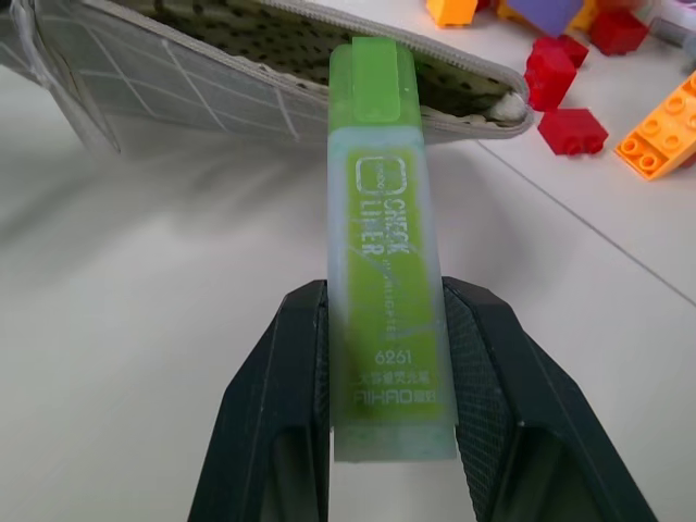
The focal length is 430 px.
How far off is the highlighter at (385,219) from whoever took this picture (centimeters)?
I'd say 9.3 cm.

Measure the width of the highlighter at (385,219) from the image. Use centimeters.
2.3 cm

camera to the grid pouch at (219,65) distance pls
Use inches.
It's 5.1 in away.

